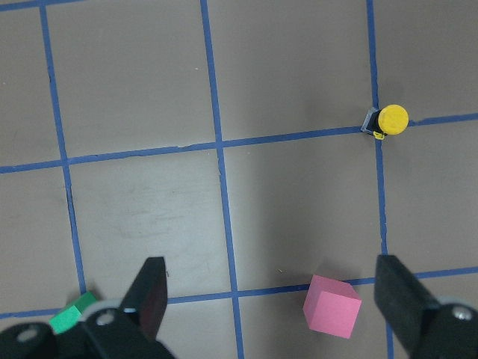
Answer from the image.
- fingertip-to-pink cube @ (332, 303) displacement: Right by 10.4 cm, then down by 19.9 cm, then forward by 29.4 cm
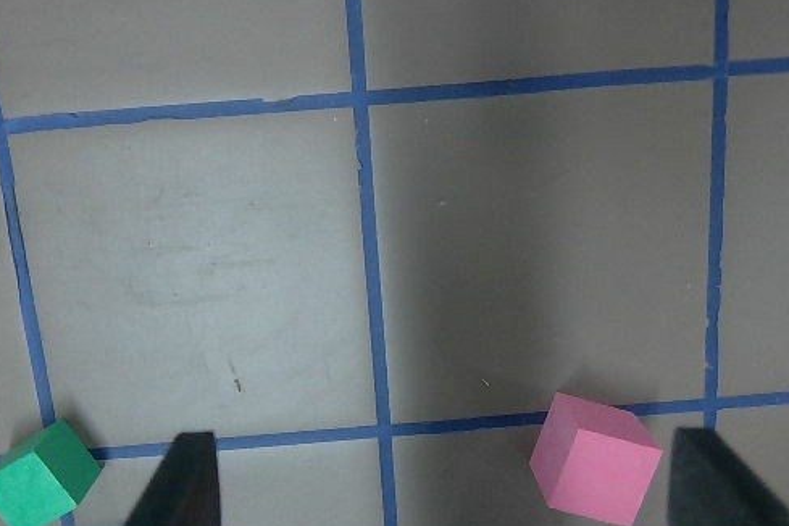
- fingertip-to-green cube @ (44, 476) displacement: Left by 24.4 cm, then down by 17.0 cm, then forward by 30.1 cm
